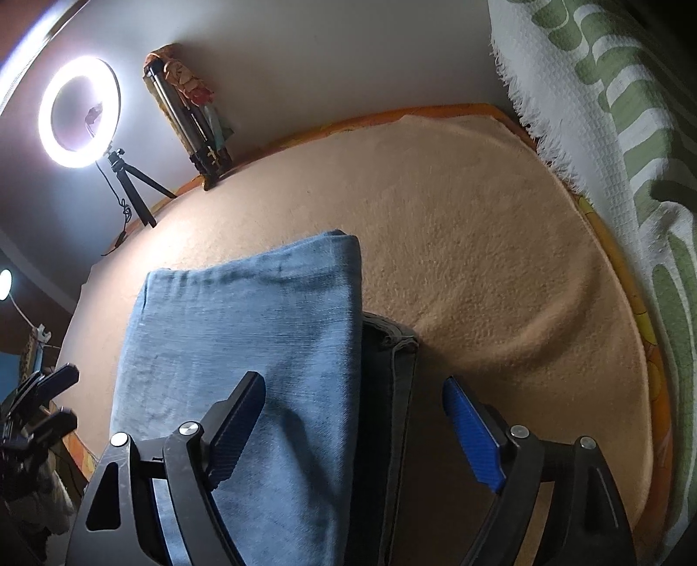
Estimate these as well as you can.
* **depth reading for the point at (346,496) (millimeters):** 89
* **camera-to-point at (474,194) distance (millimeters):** 212
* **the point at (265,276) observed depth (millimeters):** 146
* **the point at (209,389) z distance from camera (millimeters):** 135
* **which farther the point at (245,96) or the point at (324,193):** point at (245,96)
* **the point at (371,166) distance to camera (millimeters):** 278
